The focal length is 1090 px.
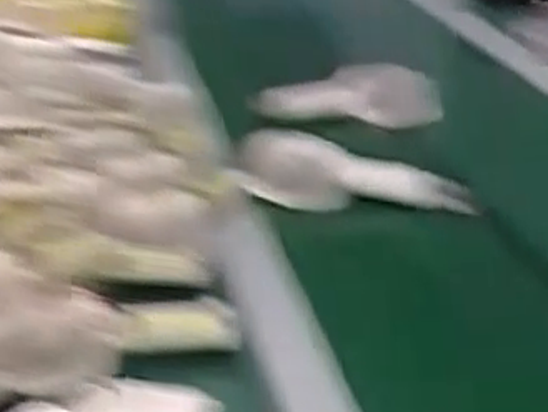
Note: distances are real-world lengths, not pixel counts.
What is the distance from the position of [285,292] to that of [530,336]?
0.248 m

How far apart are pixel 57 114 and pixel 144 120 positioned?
0.088 metres

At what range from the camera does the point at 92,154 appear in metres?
1.022

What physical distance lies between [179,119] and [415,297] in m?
0.318

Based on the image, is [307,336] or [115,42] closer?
[307,336]

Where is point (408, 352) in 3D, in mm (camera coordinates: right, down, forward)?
(127, 139, 1025)

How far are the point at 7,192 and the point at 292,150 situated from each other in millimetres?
297

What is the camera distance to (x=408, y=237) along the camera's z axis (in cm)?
103.0

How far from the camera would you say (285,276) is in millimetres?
927

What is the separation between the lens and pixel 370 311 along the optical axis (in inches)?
40.78

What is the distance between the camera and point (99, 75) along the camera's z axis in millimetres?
1235

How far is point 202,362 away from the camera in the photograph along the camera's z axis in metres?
0.765

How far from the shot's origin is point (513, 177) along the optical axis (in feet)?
4.808

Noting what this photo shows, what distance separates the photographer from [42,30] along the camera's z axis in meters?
1.393

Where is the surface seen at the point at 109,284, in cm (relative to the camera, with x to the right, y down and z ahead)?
(-12.4, 5.9, 83.8)

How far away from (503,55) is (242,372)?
0.888 metres

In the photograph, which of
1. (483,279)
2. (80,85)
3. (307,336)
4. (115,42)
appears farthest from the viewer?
(115,42)

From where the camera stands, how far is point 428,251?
3.361ft

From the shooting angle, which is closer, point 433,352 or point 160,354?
point 160,354

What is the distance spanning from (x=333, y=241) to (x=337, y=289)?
0.047m

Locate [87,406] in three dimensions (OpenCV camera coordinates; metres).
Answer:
(-0.118, 0.127, 0.703)

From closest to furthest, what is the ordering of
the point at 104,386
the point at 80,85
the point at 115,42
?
the point at 104,386
the point at 80,85
the point at 115,42

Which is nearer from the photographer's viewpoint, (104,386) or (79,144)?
(104,386)
